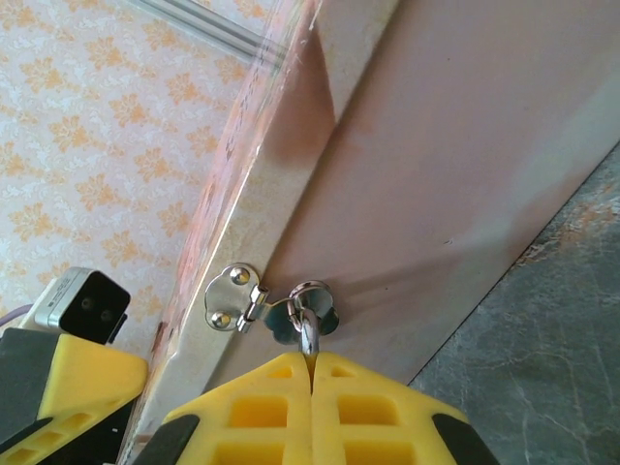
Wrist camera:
### Tell me the distance from the viewpoint to point x=170, y=136. Report lengths in millimeters. A rough figure will do.
628

### How far does the padlock at x=308, y=328 lie from the point of view of this shot, in millimeters? A rough figure will do.
100

### For the tin at x=466, y=145 and point x=98, y=401, whose distance to the camera is larger?
point x=98, y=401

### Give the depth of the hasp at x=233, y=295 relative to the camera. Report lengths in millimeters. A rough figure will do.
101

### What's the z-distance of point x=384, y=64 from the camera, in millimeters? A rough figure will do.
80

### Which of these is closer to the viewer: point x=24, y=185 or point x=480, y=374?
point x=480, y=374

